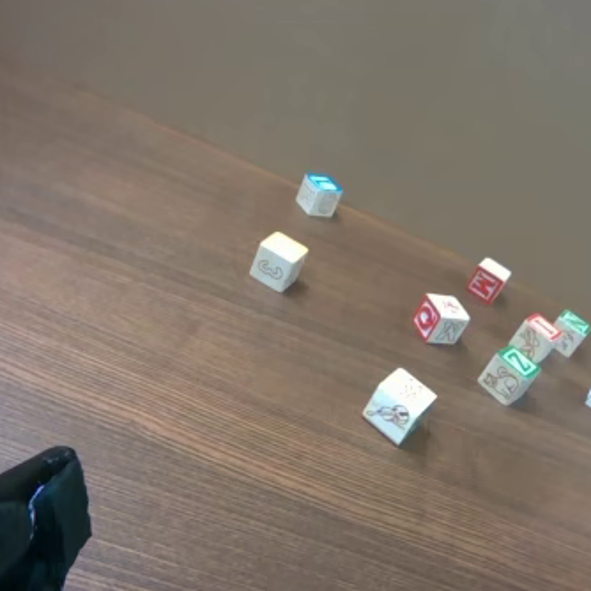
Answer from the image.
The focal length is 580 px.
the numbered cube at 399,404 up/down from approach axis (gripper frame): 15 centimeters down
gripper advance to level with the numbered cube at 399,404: 20 centimeters
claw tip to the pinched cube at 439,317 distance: 36 centimeters
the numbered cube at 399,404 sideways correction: 2 centimeters to the right
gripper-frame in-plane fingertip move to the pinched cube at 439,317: 6 centimeters to the right, 16 centimeters down
